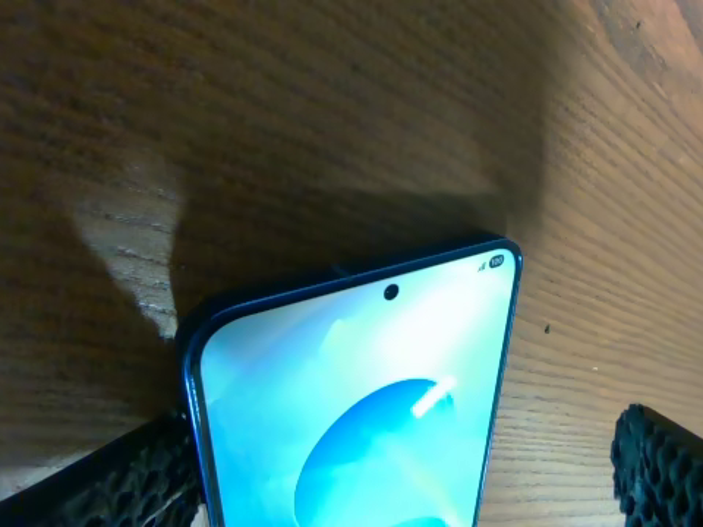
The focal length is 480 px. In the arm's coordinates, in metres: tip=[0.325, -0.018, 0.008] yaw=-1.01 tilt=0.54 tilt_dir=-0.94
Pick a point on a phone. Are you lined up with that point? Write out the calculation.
Phone: at (343, 371)
Where the gripper would land: (388, 405)
Gap right in the picture ≈ -0.010 m
Gap up in the picture ≈ 0.014 m
Picture right, in the arm's axes = (cos(yaw), sin(yaw)) = (cos(-1.01), sin(-1.01)) = (0.532, -0.847)
Picture up, in the arm's axes = (-sin(yaw), cos(yaw)) = (0.847, 0.532)
Move = gap right × picture right + gap up × picture up = -0.010 × (0.532, -0.847) + 0.014 × (0.847, 0.532) = (0.007, 0.016) m
New position = tip + move = (0.325, -0.018) + (0.007, 0.016) = (0.332, -0.002) m
Distance to move = √(0.007² + 0.016²) = 0.017 m
Lined up (within 0.02 m)? 0.017 < 0.02, so yes
